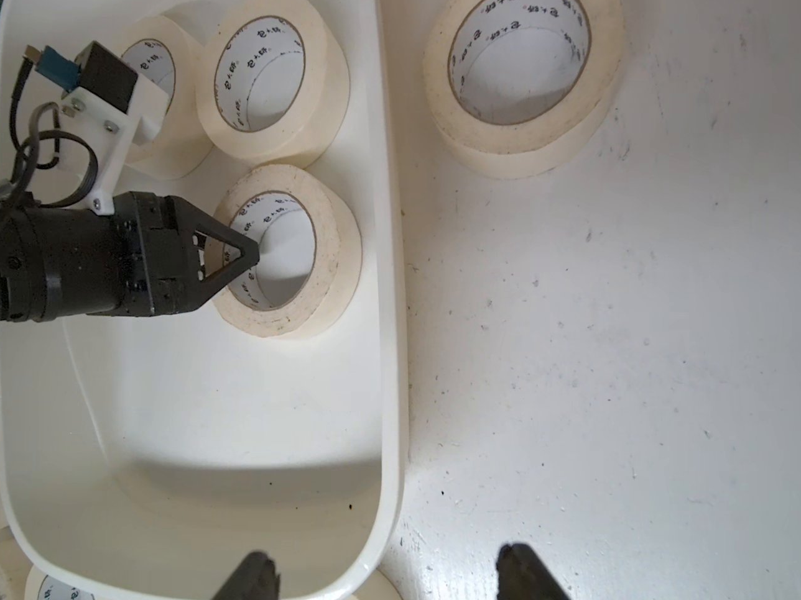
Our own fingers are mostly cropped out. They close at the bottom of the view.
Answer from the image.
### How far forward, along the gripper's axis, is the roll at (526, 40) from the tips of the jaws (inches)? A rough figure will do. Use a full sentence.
Ignoring sideways offset, the roll at (526, 40) is ahead of the fingertips along the tool axis by 11 in.

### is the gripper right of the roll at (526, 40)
No.

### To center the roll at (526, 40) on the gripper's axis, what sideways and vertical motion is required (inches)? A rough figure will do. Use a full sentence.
The alignment correction needed for the roll at (526, 40) in the gripper frame is 4 in to the right and 5 in up.

